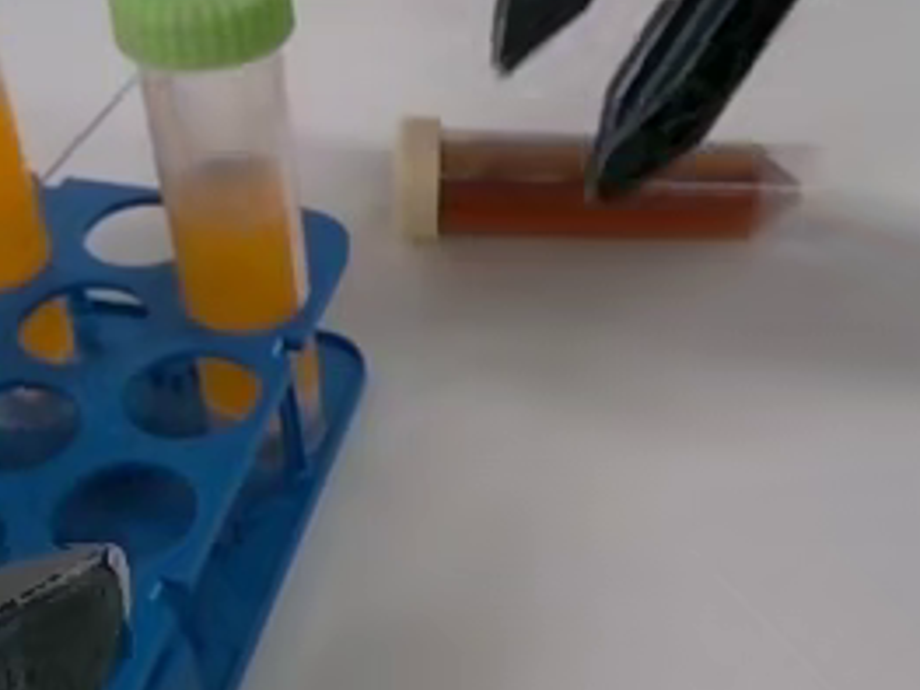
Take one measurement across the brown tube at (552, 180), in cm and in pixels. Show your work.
Actual size ≈ 10.9 cm
Endpoints: (397, 180), (792, 180)
Apparent size = 792 - 397 = 395 px
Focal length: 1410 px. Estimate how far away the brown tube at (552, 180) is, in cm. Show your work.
Distance from the camera = focal length * actual size / apparent size = 1410 * 10.9 / 395 = 38.9 cm
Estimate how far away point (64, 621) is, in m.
0.089
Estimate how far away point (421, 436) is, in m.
0.345
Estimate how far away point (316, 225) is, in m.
0.329
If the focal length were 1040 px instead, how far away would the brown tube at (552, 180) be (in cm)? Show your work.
Distance from the camera = focal length * actual size / apparent size = 1040 * 10.9 / 395 = 28.7 cm
